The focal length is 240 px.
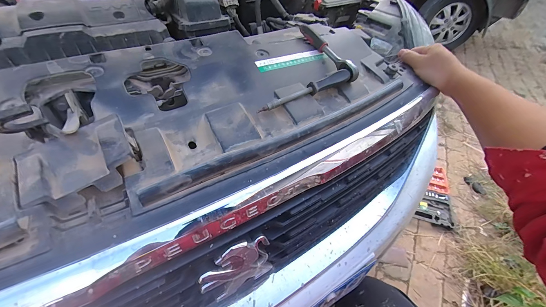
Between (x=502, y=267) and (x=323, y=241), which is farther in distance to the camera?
(x=502, y=267)

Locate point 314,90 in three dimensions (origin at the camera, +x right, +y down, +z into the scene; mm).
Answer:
(61, -91, 352)

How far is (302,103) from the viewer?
13.66 inches

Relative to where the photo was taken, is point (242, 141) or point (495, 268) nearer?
point (242, 141)

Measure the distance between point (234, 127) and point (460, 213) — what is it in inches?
48.29

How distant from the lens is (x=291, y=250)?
13.96 inches

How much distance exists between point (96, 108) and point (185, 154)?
12.1 cm

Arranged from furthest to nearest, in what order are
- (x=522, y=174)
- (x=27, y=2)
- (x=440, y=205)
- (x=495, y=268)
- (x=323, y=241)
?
(x=440, y=205) > (x=495, y=268) > (x=27, y=2) > (x=323, y=241) > (x=522, y=174)

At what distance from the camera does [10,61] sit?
0.418m

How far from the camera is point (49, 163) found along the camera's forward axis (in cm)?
23.9

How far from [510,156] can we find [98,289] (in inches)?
18.27

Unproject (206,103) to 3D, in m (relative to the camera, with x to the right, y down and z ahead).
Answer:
(-0.089, -0.067, 0.322)

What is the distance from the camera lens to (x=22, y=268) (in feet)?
0.650

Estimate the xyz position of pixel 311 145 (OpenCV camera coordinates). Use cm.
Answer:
(5.0, -1.0, 31.3)

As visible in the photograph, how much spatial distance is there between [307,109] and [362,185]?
15.3cm

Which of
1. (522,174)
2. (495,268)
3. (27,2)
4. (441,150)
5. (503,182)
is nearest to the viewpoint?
(522,174)

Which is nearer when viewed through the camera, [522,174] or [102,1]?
[522,174]

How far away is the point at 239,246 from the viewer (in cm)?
27.3

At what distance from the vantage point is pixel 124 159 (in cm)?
23.6

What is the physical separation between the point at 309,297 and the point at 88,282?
0.285 meters

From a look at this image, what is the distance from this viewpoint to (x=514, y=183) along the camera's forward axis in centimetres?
29.5

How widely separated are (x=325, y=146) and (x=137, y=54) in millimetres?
290

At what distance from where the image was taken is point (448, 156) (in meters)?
1.428
